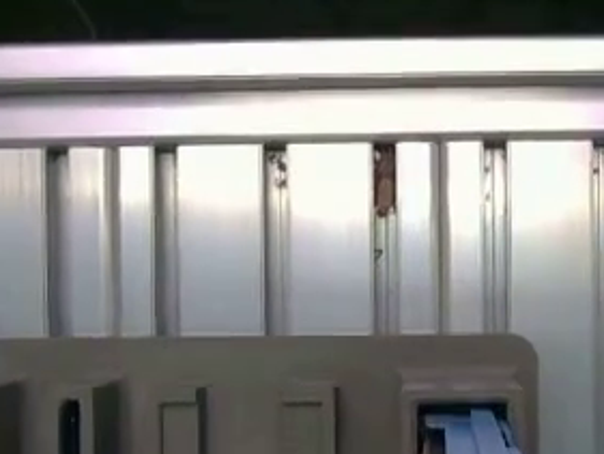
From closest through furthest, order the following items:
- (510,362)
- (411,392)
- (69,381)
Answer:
(411,392)
(510,362)
(69,381)

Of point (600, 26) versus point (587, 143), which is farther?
point (600, 26)

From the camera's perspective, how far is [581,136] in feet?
0.996

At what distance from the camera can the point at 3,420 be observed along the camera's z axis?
30.5 centimetres

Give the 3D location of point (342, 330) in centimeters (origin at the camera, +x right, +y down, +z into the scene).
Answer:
(1.5, 3.8, 31.0)

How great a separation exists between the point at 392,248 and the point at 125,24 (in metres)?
0.987

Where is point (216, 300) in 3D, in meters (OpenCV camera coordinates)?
(-0.031, 0.027, 0.319)

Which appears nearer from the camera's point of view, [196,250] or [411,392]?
[411,392]

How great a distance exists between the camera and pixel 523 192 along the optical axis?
305 millimetres

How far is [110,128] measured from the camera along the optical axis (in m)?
0.329

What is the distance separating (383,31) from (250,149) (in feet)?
2.906

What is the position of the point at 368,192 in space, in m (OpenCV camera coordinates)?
(0.025, -0.012, 0.313)

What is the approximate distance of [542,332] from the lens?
0.985ft

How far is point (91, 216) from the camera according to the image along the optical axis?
32.8 centimetres

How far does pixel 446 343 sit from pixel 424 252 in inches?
1.35

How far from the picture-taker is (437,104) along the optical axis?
312 mm

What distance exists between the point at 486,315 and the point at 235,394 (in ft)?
0.309

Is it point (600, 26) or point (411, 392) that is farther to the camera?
point (600, 26)

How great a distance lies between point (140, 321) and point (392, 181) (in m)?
0.105

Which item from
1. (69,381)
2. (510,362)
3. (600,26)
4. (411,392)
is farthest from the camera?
(600,26)

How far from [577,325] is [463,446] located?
4.32 inches

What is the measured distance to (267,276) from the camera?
0.319 m

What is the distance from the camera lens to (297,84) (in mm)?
320
